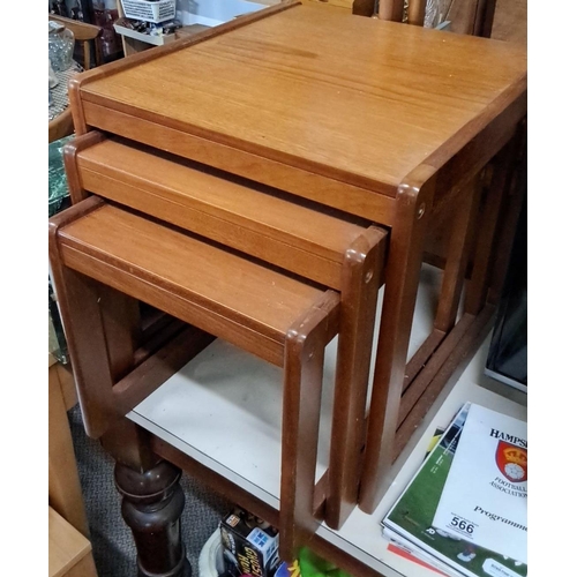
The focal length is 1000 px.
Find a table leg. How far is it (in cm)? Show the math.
Pixel: (394, 334)
Endpoints: (368, 511), (424, 167)
Apparent size = sqrt((424 - 368)^2 + (511 - 167)^2) = 349 px
Actual size ≈ 41.9 cm
Depth = focal length * actual size / apparent size = 1000 * 41.9 / 349 = 120.1 cm
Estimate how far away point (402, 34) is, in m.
1.472
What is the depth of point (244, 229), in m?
1.199
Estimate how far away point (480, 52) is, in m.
1.405
